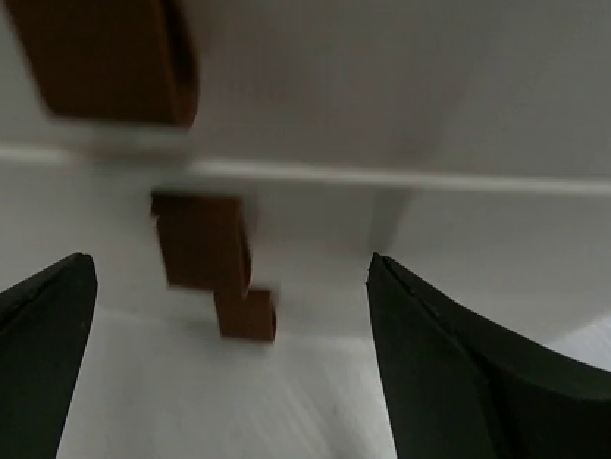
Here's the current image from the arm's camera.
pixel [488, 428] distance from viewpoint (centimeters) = 7.9
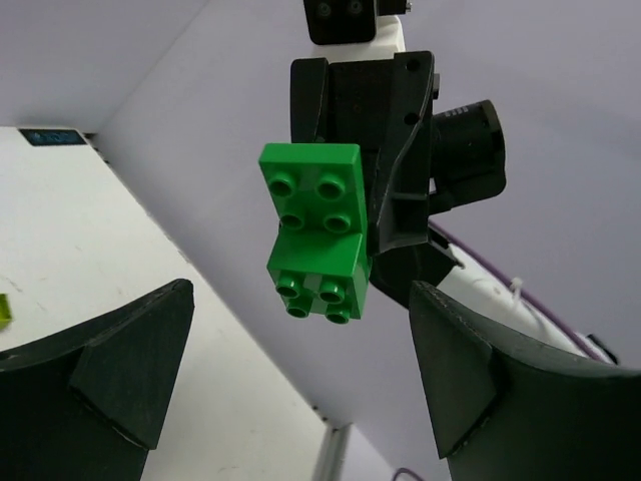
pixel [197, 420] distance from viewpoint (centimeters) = 51.5
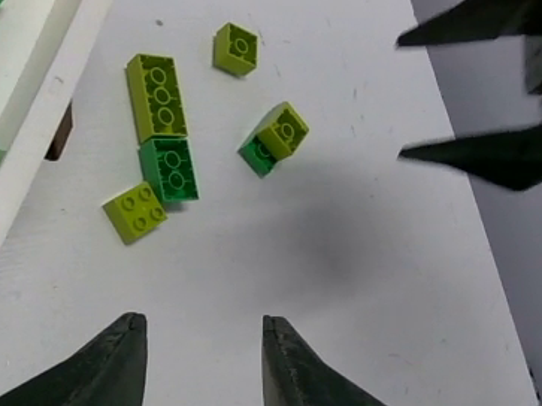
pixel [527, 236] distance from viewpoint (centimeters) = 76.6
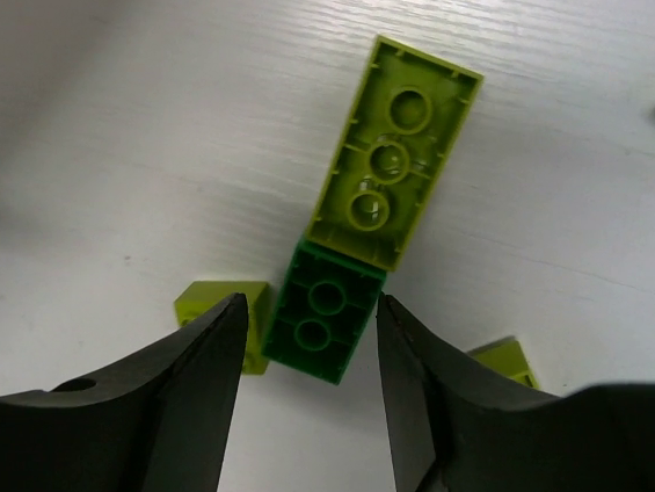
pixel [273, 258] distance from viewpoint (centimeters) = 17.7
